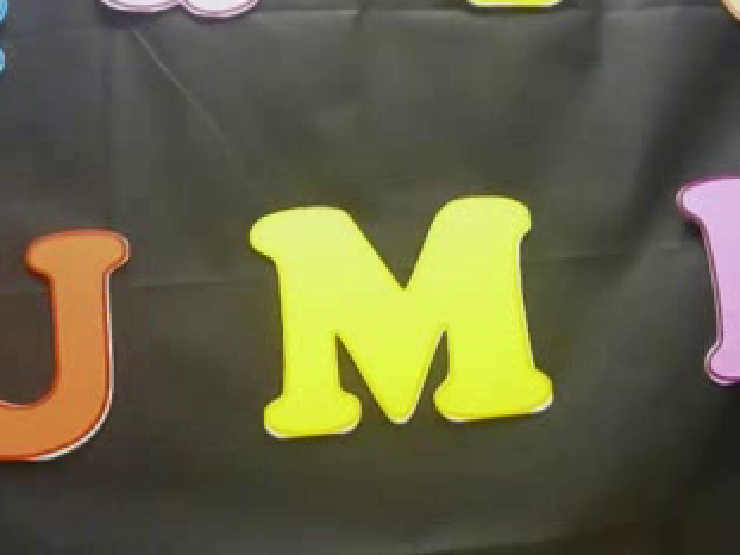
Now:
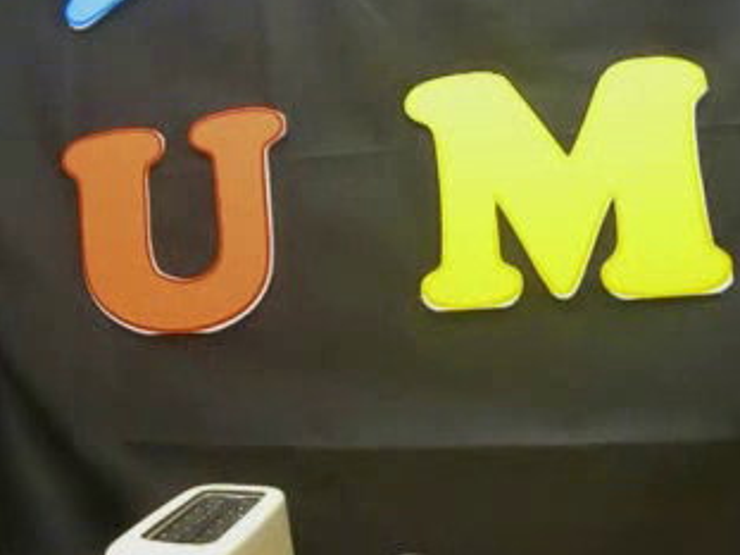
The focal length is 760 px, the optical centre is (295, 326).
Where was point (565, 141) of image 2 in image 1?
[401, 275]
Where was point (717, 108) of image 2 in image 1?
[539, 243]
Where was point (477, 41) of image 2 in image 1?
[321, 175]
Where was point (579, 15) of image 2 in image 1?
[420, 153]
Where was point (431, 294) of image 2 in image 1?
[274, 422]
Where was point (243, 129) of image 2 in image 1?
[84, 253]
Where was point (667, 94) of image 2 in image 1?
[495, 231]
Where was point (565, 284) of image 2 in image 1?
[400, 409]
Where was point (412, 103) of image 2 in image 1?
[257, 235]
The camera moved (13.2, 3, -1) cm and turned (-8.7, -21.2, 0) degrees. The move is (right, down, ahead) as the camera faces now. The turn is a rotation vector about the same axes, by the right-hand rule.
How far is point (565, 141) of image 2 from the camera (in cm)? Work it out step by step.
Same point in image 1: (401, 275)
Lens distortion: too large to triangulate
Depth by eye ≈ 73.6 cm
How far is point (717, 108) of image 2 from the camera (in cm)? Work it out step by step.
Same point in image 1: (539, 243)
Lens distortion: too large to triangulate
Depth by eye ≈ 67.5 cm
